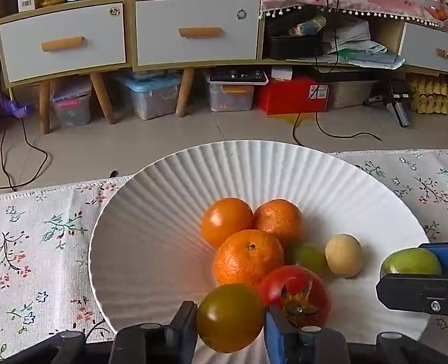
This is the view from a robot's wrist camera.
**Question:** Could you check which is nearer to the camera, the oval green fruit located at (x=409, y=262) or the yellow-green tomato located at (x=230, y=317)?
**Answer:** the yellow-green tomato

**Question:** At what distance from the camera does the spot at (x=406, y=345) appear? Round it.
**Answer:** 8 cm

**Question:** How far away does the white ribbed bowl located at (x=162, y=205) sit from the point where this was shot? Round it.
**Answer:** 25 cm

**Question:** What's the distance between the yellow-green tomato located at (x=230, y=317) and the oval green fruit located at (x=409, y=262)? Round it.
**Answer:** 10 cm

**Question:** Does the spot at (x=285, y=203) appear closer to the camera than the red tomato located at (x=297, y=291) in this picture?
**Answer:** no

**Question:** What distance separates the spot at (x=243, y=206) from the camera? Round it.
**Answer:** 23 cm

